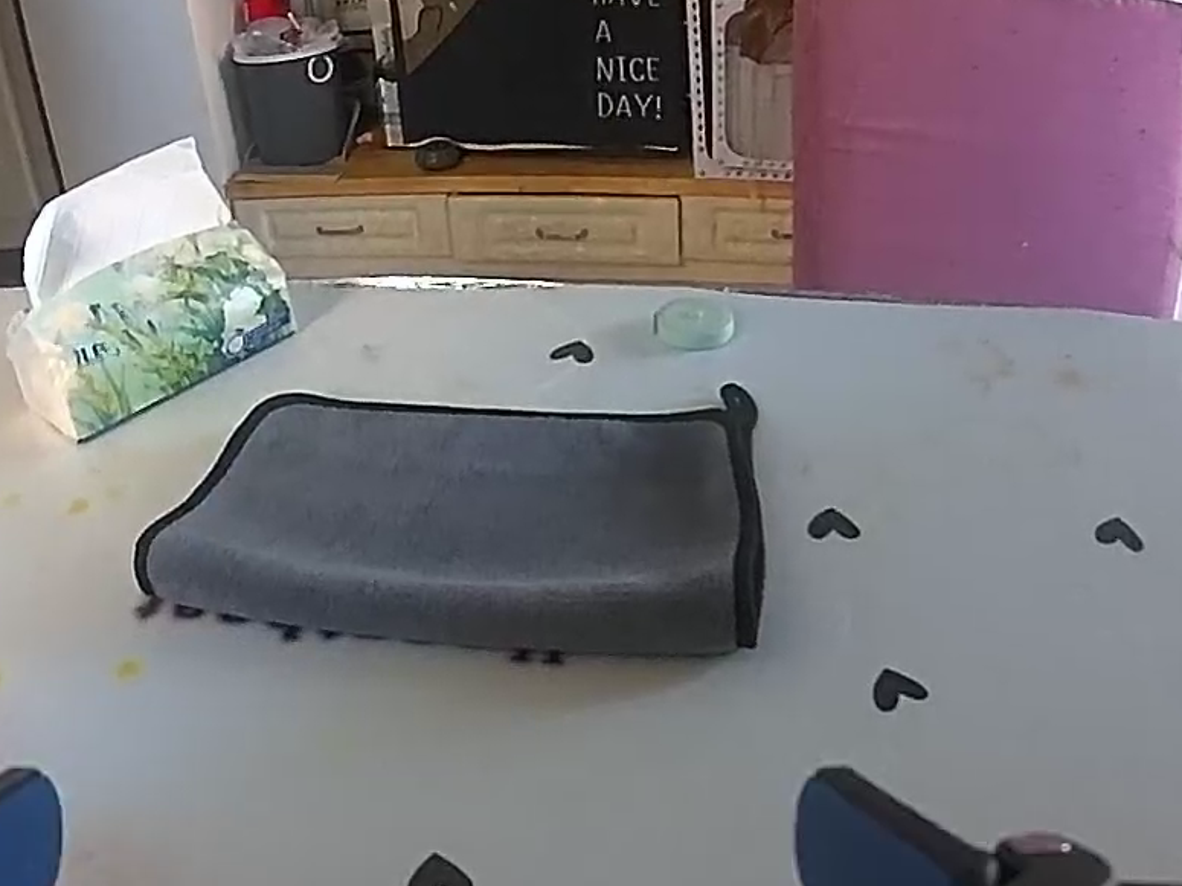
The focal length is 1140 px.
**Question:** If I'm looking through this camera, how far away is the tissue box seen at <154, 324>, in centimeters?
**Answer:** Approximately 68.3 centimeters

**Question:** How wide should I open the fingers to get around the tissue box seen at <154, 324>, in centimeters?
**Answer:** Approximately 9.0 centimeters

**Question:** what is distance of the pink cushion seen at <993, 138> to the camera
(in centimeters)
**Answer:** Approximately 168.7 centimeters

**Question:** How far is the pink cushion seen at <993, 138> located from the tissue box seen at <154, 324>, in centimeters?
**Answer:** Approximately 158.1 centimeters

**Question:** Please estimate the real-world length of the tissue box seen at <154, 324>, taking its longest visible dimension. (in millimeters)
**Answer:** Approximately 182 millimeters

